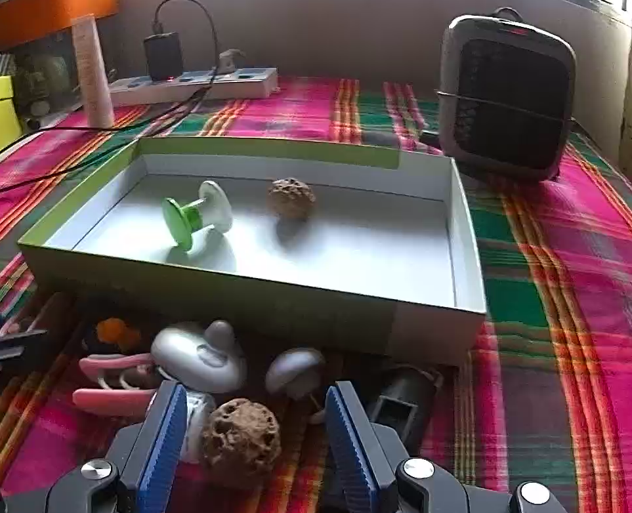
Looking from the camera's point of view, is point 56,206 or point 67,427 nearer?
point 67,427

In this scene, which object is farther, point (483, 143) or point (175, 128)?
point (175, 128)

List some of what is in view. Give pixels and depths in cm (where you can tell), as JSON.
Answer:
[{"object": "small heater", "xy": [505, 100], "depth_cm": 28.4}, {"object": "green-and-white spool", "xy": [197, 218], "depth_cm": 22.2}, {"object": "white cap", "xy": [197, 421]}, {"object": "brown walnut", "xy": [292, 198], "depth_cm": 24.2}, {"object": "dark block", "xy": [400, 408], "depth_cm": 13.4}, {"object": "shallow white box", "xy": [256, 296], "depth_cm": 16.6}]

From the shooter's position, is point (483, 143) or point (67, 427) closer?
point (67, 427)

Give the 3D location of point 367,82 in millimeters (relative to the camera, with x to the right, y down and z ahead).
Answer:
(81, -253, 552)

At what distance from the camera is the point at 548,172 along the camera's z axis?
305mm

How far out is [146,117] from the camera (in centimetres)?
44.9

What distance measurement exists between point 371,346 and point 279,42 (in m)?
0.594

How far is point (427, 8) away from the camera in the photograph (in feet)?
1.765

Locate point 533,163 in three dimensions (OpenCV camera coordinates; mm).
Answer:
(187, -81, 304)

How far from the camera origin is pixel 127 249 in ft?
0.764

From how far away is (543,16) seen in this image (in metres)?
0.500

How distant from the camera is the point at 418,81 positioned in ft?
1.988

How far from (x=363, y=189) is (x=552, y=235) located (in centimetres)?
14.7

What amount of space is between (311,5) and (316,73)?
0.118 metres

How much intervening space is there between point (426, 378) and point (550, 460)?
72 mm

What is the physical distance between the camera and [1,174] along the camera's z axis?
0.343 meters

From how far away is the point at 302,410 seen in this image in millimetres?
156
